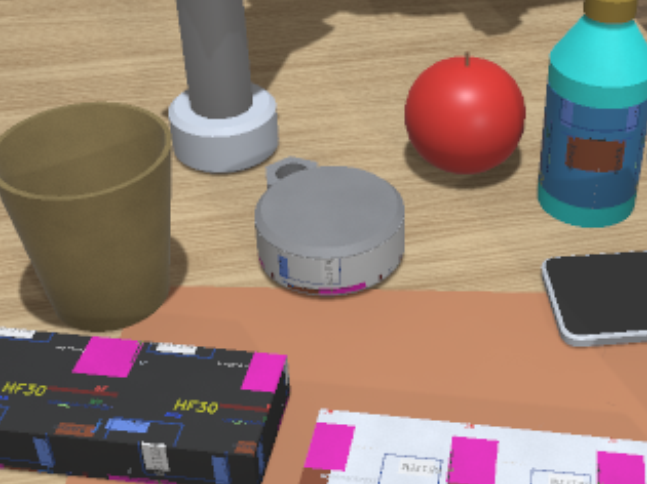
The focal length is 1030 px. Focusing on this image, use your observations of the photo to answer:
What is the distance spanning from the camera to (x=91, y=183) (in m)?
0.59

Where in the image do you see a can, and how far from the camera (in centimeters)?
(329, 230), 57.4 centimeters

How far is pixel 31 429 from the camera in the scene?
48.6 cm

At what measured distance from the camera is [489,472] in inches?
18.02

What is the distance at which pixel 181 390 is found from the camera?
49.8 cm

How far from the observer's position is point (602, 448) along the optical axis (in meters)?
0.46

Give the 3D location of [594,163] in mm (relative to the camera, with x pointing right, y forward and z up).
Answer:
(159, 590, 46)

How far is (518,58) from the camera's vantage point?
2.586 ft

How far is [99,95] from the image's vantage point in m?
0.77

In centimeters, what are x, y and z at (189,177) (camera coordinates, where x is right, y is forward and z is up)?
(-8.4, 68.2, 4.2)

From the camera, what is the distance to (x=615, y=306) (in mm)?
553

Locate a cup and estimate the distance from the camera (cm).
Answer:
[101,232], 52.1 cm
